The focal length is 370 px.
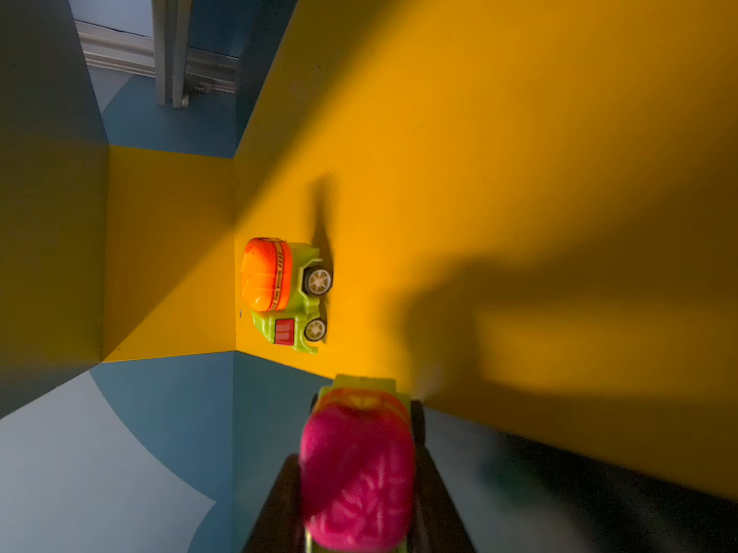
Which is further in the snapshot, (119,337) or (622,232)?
(119,337)

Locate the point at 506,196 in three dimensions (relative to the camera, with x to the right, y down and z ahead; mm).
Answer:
(29, -16, 82)

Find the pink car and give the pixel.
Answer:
(358,487)

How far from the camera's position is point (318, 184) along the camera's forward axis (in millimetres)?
181

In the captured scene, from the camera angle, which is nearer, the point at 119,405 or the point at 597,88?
the point at 597,88

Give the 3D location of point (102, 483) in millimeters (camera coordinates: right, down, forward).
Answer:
(-336, 243, 451)

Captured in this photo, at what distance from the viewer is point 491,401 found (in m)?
0.095

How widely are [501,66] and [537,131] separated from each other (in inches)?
0.67

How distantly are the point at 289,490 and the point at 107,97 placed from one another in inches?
21.58

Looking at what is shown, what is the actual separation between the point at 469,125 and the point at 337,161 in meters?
0.082

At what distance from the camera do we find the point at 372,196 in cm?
13.2

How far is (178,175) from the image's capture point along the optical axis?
373mm

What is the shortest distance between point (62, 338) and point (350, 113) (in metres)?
0.193

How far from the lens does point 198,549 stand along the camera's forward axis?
1.667ft

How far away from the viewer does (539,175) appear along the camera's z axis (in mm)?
75

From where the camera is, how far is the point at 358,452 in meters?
0.076

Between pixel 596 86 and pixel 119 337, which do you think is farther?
pixel 119 337

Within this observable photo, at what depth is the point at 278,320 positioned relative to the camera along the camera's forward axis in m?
0.161
